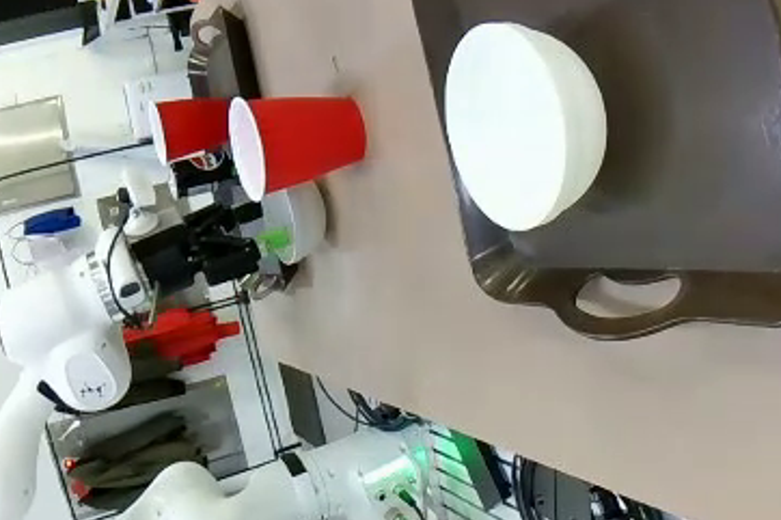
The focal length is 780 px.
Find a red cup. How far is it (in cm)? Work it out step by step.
Position in the image: (288, 141)
Edge pixels: (234, 150), (365, 145)
Apparent span = √((365 − 234)² + (150 − 145)²) = 131 px
Actual span ≈ 12.1 cm
Distance from the camera = focal length × actual span / apparent span = 780 × 12.1 / 131 = 72.0 cm
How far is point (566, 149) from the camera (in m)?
0.35
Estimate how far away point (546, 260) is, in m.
0.49
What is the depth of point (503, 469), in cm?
94.5
